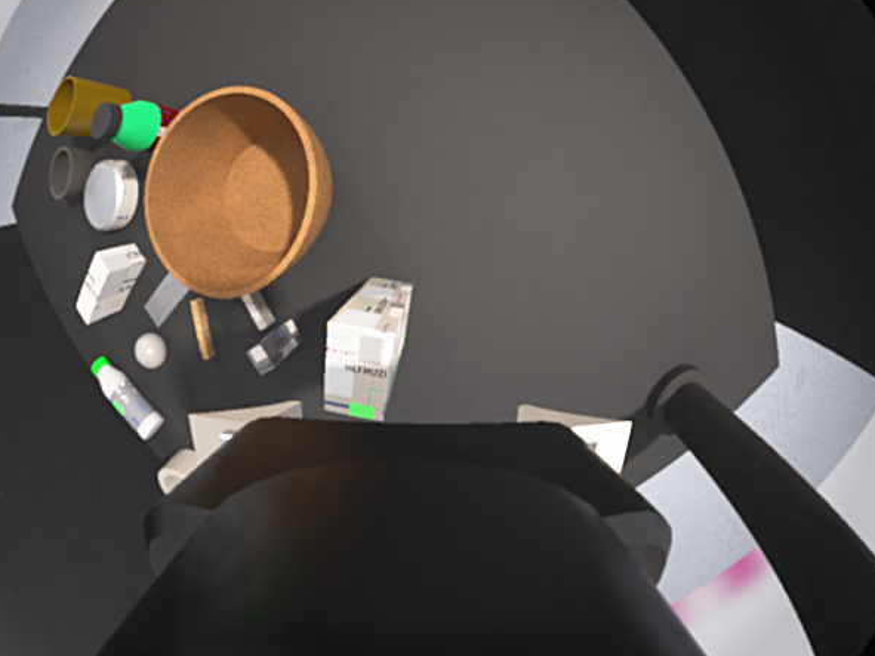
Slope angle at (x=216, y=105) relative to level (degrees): 85 degrees
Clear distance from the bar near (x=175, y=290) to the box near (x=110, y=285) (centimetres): 3.6 cm
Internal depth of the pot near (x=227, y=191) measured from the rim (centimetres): 9.1 cm
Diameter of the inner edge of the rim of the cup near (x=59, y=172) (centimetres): 5.8 cm
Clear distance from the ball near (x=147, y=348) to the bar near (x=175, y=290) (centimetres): 0.8 cm
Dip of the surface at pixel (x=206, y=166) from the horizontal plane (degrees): 75 degrees
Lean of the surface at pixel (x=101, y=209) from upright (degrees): 90 degrees
